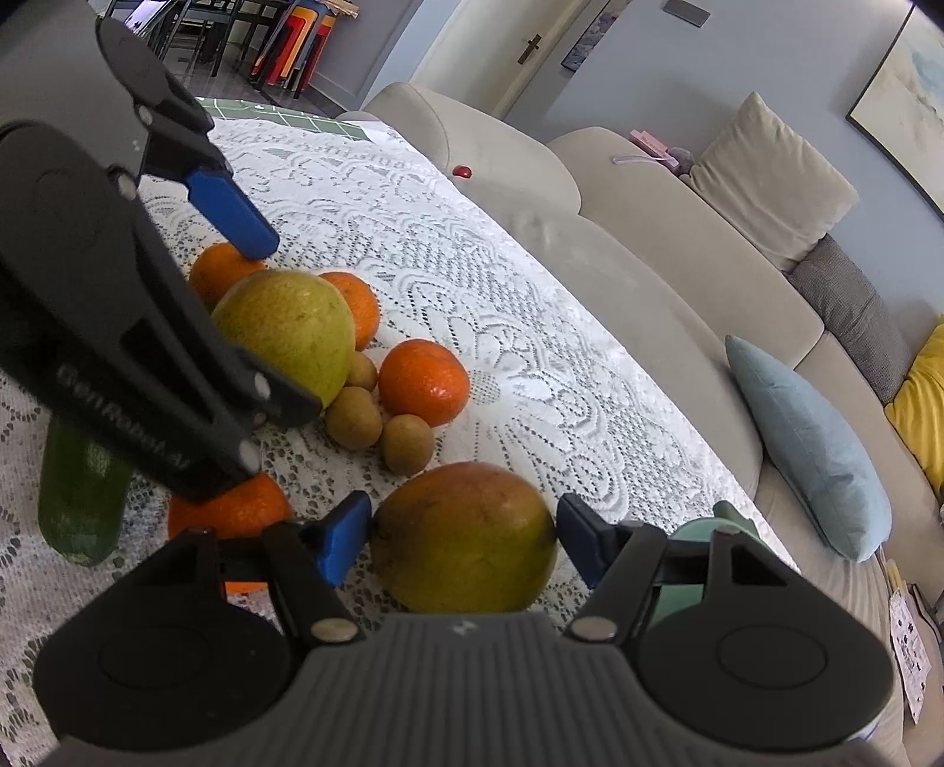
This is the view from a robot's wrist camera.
the orange @ (x=424, y=382) width (real):
45 mm
depth reading for the orange @ (x=424, y=382):
207 mm
